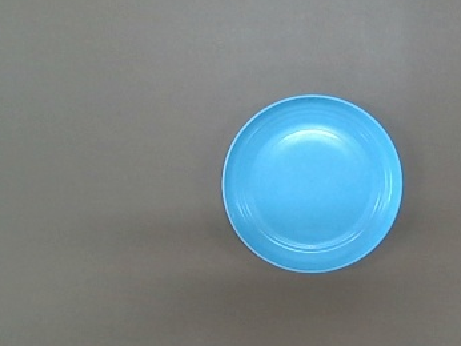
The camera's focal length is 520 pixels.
- Wider than 400 millimetres? I mean the blue plate at (311, 185).
- No
- Distance of the blue plate at (311, 185) from the lens in mm? No need to be exact.
- 582 millimetres
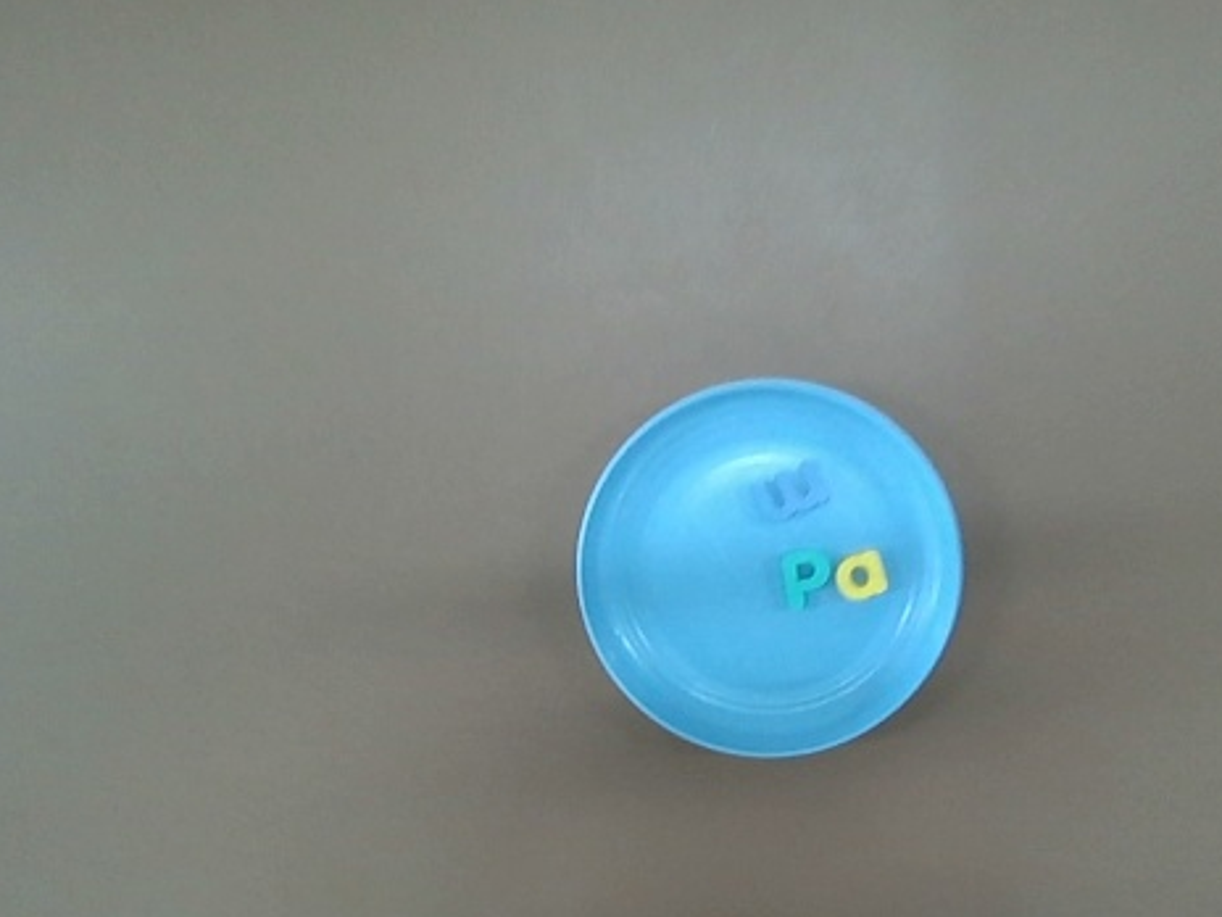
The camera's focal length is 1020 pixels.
- Distance of the blue plate at (772, 546) from the lens in mm? No need to be exact.
- 539 millimetres
